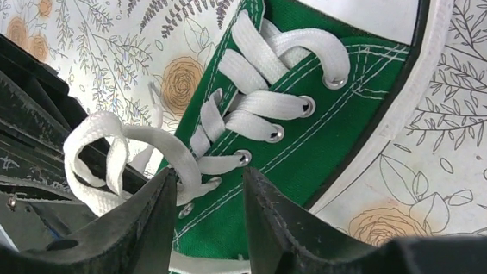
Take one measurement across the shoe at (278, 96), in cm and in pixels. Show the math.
Actual size ≈ 8.6 cm
Endpoints: (222, 39), (355, 176)
Size in the image = √((355 − 222)² + (176 − 39)²) = 191 px
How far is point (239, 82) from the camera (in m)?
0.156
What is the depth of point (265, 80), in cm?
15.9
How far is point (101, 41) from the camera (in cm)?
28.7
